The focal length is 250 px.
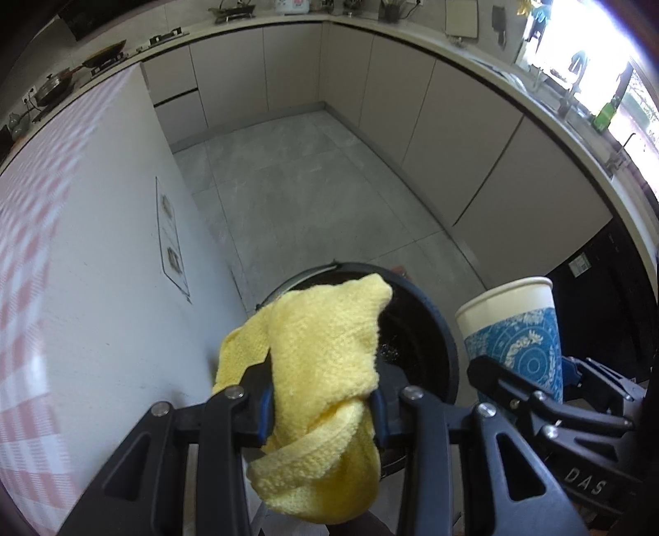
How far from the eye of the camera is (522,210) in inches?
26.87

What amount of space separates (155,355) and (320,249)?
3.221 ft

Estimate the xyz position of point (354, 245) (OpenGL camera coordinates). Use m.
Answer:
(0.148, 0.161, -1.122)

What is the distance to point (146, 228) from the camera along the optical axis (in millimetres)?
218

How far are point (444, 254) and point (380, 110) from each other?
852 mm

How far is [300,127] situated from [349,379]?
1.833m

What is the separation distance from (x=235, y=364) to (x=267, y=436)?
2.00 inches

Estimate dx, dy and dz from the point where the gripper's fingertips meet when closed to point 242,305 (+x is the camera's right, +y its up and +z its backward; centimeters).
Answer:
(-29.8, -5.8, -78.5)

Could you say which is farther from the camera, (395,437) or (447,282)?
(447,282)

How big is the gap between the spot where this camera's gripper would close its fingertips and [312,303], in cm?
3.9

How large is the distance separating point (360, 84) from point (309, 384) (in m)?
1.594

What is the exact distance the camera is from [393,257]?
3.638ft

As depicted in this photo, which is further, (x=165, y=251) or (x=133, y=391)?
(x=165, y=251)

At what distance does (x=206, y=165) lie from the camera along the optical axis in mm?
1328

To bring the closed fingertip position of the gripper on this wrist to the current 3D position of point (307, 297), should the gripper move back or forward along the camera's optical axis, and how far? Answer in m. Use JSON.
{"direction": "back", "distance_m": 0.026}

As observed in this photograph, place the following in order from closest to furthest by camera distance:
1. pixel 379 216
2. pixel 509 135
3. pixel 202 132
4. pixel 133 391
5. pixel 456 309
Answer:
pixel 133 391
pixel 509 135
pixel 456 309
pixel 379 216
pixel 202 132

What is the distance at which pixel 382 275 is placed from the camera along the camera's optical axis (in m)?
0.291

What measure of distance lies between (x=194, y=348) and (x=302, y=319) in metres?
0.207

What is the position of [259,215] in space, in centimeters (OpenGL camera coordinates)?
(-30.0, 32.0, -117.1)

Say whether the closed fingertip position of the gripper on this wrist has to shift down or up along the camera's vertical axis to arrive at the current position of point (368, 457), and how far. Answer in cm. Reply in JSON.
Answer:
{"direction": "down", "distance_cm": 2.8}

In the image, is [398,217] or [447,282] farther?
[398,217]

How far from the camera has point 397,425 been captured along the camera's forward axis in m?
0.066

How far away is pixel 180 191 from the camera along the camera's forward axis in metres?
0.478

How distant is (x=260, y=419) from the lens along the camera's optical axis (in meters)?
0.069

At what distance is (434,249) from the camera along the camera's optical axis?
1140mm

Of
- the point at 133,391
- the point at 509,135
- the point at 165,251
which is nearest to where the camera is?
the point at 133,391

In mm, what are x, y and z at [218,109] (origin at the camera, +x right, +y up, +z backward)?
(-681, 1135, -1283)
